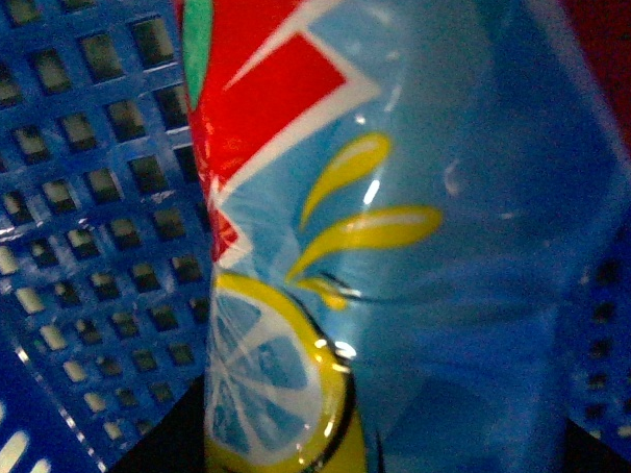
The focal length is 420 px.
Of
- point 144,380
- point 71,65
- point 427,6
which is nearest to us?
point 427,6

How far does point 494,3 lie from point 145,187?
0.099 metres

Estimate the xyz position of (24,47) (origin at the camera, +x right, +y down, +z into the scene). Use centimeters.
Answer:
(-7.5, -4.8, 10.6)

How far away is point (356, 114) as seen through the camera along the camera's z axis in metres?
0.069

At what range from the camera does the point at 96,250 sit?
0.129 meters

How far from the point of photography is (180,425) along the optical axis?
0.238 ft

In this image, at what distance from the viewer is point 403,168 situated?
0.226 ft

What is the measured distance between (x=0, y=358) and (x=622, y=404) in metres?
0.224

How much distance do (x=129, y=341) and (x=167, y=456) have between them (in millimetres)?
86

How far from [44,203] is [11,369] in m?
0.064

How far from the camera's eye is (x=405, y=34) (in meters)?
0.066

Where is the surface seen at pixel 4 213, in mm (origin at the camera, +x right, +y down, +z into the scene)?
(-93, -7, 123)

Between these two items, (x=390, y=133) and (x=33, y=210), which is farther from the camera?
(x=33, y=210)

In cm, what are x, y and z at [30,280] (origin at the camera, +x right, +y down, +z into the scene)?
(-9.2, 1.4, 13.2)

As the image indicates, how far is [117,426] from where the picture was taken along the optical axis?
0.511 ft

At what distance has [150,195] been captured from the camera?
123 mm

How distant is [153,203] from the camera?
0.124 meters

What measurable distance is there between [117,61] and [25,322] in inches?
3.61

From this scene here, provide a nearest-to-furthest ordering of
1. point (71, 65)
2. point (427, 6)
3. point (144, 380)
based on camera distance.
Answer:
point (427, 6), point (71, 65), point (144, 380)

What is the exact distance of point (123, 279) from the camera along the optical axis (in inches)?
5.23

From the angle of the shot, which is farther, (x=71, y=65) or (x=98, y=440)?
(x=98, y=440)
